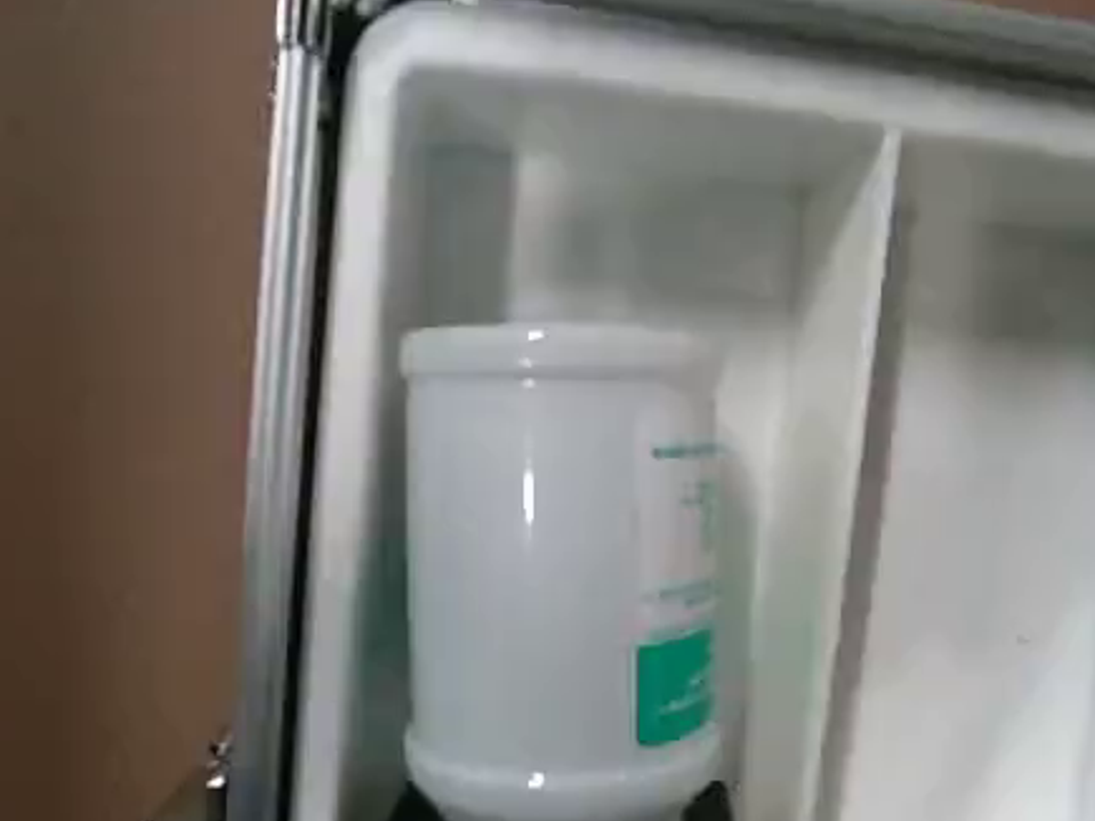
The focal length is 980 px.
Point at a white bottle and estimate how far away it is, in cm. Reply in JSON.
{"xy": [560, 441], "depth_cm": 11.6}
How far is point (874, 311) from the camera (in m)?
0.13
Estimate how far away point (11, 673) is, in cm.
23.3
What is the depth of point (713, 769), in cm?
13.0
